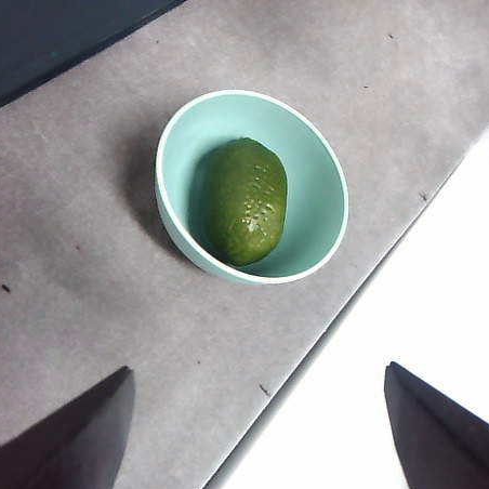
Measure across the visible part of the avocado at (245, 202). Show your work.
Actual span ≈ 5.1 cm
Edge pixels: (202, 200), (286, 205)
Apparent span = √((286 − 202)² + (205 − 200)²) = 84 px
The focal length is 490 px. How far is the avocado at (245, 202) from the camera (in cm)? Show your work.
Depth = focal length × actual span / apparent span = 490 × 5.1 / 84 = 29.8 cm
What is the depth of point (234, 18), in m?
0.38
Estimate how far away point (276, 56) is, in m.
0.39
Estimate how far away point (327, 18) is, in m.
0.43
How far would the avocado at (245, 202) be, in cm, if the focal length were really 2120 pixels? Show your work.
Depth = focal length × actual span / apparent span = 2120 × 5.1 / 84 = 128.7 cm
